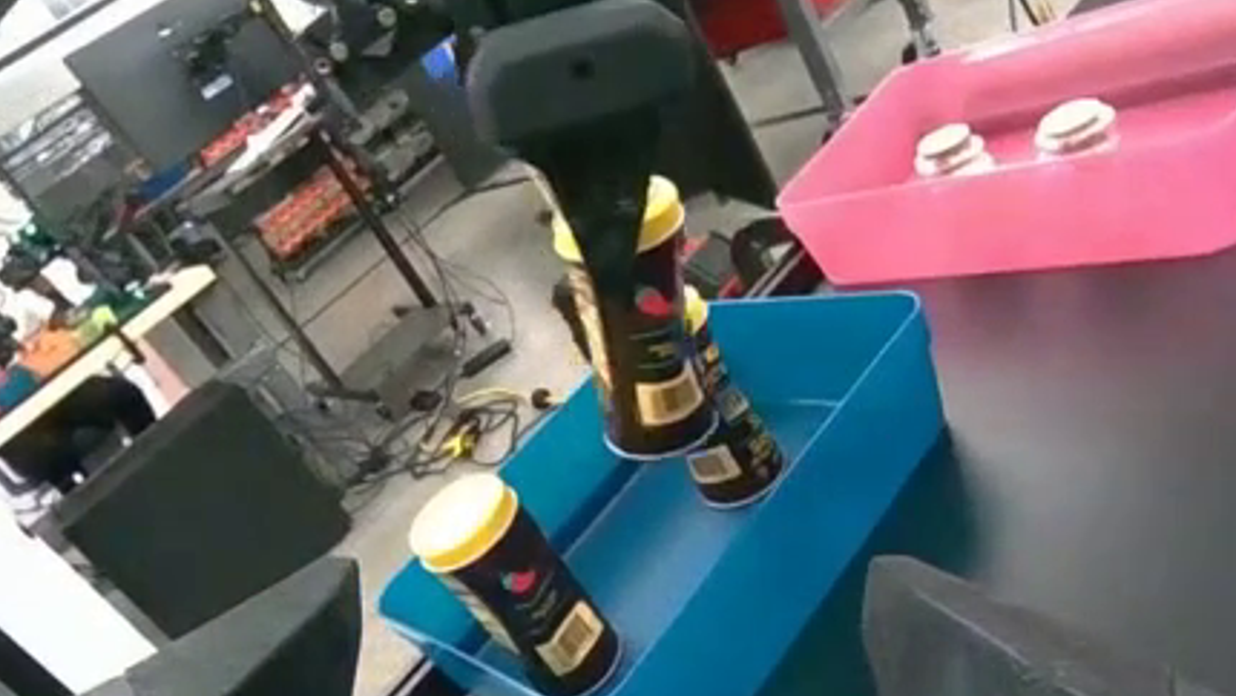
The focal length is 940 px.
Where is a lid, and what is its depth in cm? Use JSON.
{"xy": [461, 522], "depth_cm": 40.3}
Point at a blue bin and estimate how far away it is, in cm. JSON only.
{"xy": [711, 579], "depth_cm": 35.3}
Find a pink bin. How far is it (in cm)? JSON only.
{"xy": [1202, 58], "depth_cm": 53.5}
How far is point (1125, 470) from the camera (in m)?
0.372
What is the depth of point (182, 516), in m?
2.583
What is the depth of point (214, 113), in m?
3.061
